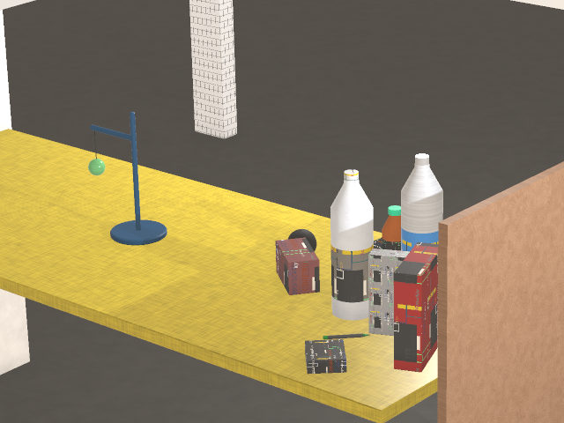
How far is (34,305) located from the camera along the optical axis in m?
5.90

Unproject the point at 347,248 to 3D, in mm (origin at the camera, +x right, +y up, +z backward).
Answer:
(134, -75, -3961)

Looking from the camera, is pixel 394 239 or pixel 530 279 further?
pixel 394 239

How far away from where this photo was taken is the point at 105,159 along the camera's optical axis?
16.412 feet

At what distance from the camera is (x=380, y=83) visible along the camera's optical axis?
26.090ft

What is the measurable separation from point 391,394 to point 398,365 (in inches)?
4.31

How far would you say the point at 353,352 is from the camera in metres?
3.87

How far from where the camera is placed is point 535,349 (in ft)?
12.14

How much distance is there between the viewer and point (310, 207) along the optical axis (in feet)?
21.73

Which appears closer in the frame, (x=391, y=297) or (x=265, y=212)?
(x=391, y=297)

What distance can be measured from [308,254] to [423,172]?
32.4 centimetres

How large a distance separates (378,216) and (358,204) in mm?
2597

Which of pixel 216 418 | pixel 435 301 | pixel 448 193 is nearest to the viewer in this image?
pixel 435 301

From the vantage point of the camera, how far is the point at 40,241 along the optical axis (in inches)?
176.36

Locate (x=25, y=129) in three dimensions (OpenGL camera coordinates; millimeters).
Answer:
(-992, 319, -7504)

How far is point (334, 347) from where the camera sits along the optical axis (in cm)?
382.6

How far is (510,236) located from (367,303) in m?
0.55
